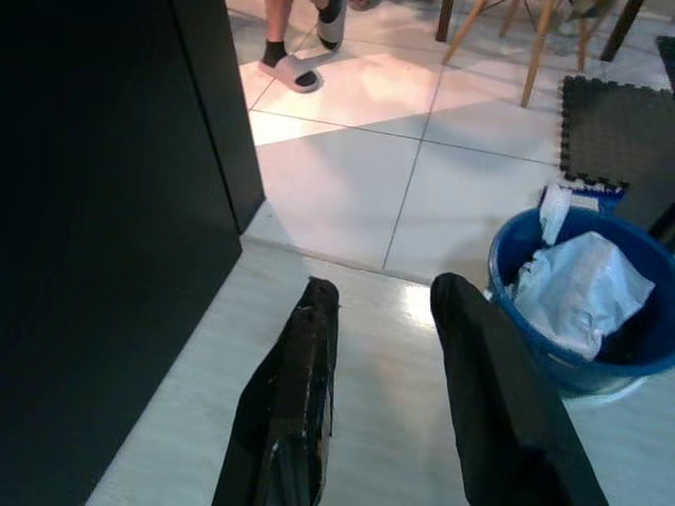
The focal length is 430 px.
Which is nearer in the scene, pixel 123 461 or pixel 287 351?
pixel 287 351

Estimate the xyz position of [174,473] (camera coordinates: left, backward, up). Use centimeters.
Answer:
(28.5, -72.3, -37.1)

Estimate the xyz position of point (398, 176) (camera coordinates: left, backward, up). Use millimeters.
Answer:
(-148, -1158, 209)

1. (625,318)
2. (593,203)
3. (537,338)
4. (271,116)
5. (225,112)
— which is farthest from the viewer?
(271,116)

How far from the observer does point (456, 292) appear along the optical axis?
0.092 meters

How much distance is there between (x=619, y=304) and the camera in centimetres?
67.2

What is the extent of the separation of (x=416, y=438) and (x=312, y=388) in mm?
764

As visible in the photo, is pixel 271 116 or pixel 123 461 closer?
pixel 123 461

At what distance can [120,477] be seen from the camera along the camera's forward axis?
72.1 centimetres

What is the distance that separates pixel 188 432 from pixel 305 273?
15.36 inches

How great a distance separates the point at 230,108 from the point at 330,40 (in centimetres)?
85.3

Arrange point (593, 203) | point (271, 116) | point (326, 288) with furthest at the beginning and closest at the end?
point (271, 116), point (593, 203), point (326, 288)

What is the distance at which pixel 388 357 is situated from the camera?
2.766 feet

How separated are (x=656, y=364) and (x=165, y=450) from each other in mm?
767

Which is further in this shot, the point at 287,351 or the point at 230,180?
the point at 230,180

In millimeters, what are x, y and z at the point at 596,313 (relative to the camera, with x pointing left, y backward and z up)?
(-402, -681, -94)

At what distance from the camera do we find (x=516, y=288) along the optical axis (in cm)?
74.3

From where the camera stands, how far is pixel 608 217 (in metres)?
0.689

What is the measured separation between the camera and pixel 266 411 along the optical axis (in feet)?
0.214

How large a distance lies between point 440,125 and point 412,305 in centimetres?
64.4

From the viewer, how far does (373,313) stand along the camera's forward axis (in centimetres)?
90.0

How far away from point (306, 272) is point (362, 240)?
0.513 feet

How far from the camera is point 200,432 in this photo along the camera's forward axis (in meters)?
0.762
